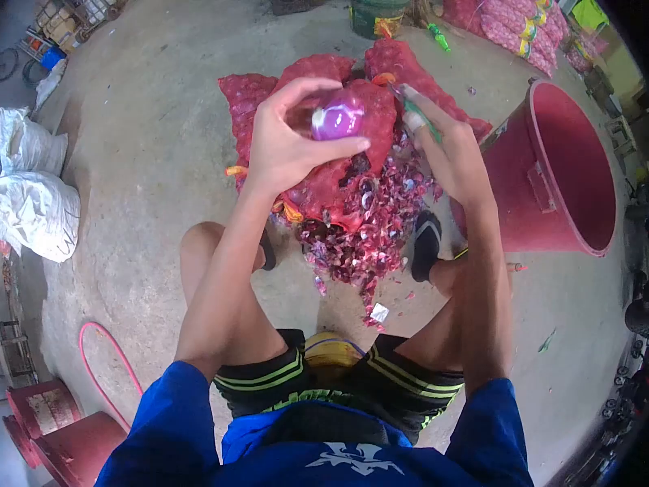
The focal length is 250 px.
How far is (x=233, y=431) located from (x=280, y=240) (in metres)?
0.61

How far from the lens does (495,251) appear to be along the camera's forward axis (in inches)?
10.12

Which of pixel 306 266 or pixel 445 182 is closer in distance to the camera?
pixel 445 182

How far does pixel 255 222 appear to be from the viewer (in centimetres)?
26.6

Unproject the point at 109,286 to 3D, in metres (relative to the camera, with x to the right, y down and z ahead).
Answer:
(-0.979, 0.201, 0.824)

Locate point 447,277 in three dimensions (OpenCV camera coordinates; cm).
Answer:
(27.5, 7.4, 50.6)

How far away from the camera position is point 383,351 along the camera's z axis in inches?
18.48

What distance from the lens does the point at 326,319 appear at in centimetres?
82.3

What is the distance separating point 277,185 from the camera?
252 mm

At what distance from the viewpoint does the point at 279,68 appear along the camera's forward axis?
0.91 metres

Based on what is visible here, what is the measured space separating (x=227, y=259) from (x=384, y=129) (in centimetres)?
67.2

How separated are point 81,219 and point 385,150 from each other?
60.53 inches

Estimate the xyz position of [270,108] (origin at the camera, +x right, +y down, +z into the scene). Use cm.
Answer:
(-5.3, -14.0, 22.8)

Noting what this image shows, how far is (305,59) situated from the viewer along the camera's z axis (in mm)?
683

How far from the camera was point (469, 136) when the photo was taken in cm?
24.7

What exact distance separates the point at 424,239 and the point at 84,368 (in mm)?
1841

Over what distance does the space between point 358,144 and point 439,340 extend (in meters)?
0.30

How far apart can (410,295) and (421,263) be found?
116mm

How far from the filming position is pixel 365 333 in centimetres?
81.4
